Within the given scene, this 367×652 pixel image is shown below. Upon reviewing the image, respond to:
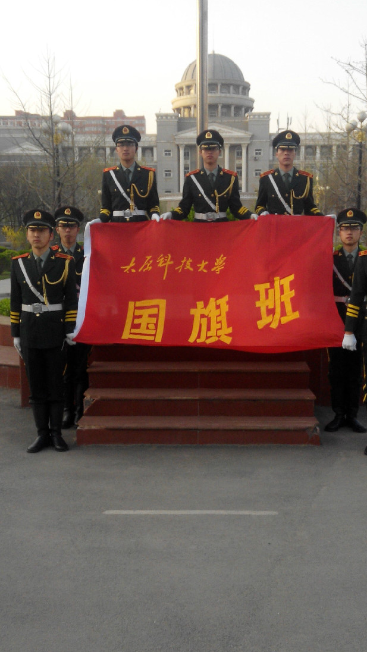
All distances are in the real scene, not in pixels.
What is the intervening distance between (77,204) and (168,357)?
96.0 feet

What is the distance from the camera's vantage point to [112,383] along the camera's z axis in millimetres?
6158

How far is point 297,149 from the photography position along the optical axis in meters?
7.07

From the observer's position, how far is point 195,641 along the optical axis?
3011mm

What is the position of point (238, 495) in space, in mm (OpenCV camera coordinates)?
(378, 1157, 4682)

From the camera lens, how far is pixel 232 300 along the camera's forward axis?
6225 mm

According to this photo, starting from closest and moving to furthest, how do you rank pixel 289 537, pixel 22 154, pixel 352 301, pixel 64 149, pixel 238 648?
pixel 238 648, pixel 289 537, pixel 352 301, pixel 64 149, pixel 22 154

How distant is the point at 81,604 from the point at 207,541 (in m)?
0.92

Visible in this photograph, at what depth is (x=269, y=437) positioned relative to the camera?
5725 mm

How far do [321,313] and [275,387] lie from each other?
771 mm

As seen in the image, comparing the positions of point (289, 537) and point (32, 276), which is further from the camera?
point (32, 276)

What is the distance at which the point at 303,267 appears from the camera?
6268 mm

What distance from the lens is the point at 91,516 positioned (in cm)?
439

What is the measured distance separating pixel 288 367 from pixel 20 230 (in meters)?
30.3

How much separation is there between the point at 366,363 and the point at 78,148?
128 feet

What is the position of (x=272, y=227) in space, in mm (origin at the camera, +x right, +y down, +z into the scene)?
(804, -890, 6292)

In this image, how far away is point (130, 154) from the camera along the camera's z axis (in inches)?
270

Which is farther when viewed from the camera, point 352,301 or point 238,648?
point 352,301

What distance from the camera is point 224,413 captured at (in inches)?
235

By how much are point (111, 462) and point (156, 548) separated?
4.89 feet

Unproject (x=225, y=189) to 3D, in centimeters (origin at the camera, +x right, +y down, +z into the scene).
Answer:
(41, -133, 683)

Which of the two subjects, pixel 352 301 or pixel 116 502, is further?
pixel 352 301

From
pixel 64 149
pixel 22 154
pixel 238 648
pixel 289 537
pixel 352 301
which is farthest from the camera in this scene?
pixel 22 154
